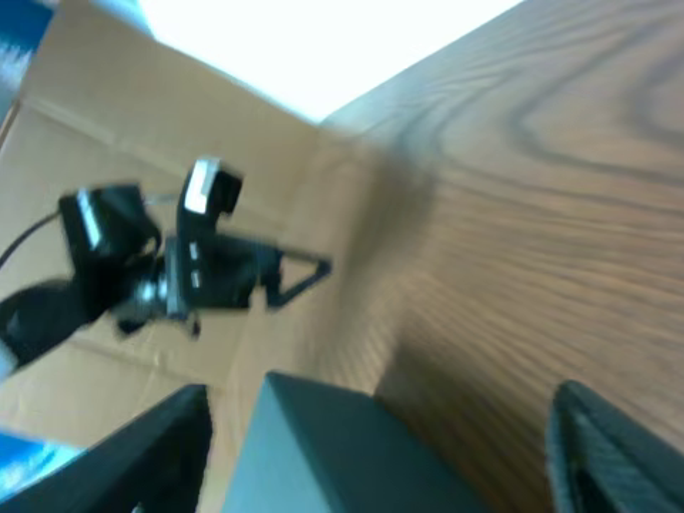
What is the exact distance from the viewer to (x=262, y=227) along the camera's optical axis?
0.988 metres

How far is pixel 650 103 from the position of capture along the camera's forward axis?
0.629 ft

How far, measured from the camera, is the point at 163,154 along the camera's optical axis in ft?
3.045

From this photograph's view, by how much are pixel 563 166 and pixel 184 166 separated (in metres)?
0.840

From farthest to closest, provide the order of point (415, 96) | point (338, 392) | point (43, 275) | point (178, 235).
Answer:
point (43, 275) > point (415, 96) > point (178, 235) > point (338, 392)

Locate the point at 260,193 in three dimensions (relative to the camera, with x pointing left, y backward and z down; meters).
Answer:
(0.171, -0.980, -0.134)

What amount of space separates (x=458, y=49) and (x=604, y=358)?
12.93 inches

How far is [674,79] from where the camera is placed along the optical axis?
0.604ft

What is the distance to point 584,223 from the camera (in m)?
0.206

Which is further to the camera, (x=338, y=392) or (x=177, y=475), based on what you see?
(x=338, y=392)

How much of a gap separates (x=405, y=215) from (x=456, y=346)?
160 millimetres

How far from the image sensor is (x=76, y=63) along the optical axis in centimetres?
87.2

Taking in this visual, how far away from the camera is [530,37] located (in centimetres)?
29.9

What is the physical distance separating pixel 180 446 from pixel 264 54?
2.586 ft

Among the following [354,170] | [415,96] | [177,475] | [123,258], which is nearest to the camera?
[177,475]

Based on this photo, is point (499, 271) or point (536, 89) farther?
point (536, 89)

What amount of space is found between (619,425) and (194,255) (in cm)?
31.7

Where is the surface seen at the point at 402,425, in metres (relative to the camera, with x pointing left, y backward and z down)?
(-0.039, -0.291, 0.107)

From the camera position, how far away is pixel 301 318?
60.7cm

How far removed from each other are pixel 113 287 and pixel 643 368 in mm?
409

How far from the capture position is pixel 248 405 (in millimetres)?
738

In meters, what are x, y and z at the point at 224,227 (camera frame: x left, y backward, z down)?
(0.243, -0.969, -0.061)

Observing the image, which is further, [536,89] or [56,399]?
[56,399]
